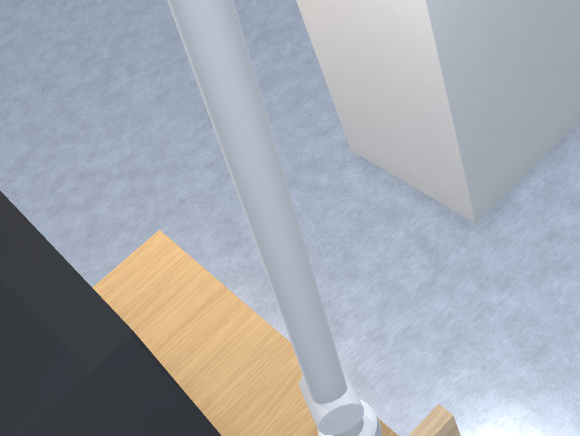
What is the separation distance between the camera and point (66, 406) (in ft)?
2.379

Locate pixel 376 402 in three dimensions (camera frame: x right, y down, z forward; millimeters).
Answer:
(219, 466, 2133)

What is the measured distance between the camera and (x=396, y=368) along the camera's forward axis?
2175 millimetres

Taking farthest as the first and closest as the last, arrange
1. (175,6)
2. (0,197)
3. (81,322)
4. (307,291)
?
1. (0,197)
2. (307,291)
3. (81,322)
4. (175,6)

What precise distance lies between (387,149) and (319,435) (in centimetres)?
151.1

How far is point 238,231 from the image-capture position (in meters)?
2.646

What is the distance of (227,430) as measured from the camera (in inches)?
45.79

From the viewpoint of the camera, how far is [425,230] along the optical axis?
2425 millimetres

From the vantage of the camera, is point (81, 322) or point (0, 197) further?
point (0, 197)

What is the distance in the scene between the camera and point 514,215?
2361 millimetres

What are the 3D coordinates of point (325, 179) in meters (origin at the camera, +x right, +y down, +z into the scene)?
(0.114, -0.121, 2.671)

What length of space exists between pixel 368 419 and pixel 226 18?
24.75 inches

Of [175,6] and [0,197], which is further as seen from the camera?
[0,197]

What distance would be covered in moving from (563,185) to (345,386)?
5.185 ft

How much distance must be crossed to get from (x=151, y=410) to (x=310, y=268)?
0.668 ft

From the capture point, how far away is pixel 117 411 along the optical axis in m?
0.770

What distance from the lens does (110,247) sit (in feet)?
9.108

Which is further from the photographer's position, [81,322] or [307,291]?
[307,291]

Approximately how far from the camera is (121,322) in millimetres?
751

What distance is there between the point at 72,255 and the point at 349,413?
6.495 ft

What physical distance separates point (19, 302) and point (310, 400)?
1.223 feet

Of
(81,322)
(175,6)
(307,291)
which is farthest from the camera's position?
(307,291)

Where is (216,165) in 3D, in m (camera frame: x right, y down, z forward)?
(-0.248, -0.178, 2.867)
